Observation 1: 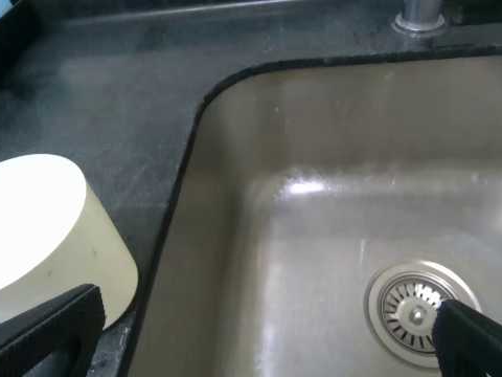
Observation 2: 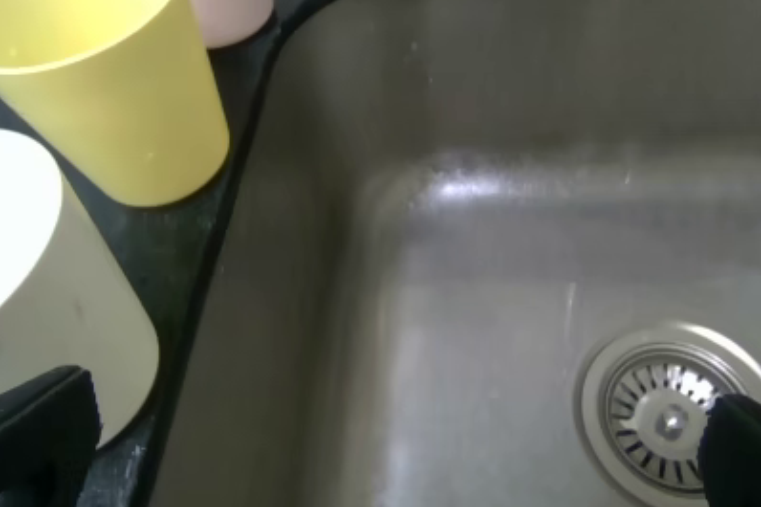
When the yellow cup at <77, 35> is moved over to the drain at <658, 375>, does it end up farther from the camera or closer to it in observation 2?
Farther
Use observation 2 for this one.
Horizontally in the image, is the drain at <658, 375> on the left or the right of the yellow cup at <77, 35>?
Right
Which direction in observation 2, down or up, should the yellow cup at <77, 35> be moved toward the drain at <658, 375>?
Down
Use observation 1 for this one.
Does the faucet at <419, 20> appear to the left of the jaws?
No
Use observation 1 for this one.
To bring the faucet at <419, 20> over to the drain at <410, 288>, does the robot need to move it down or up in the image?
Down
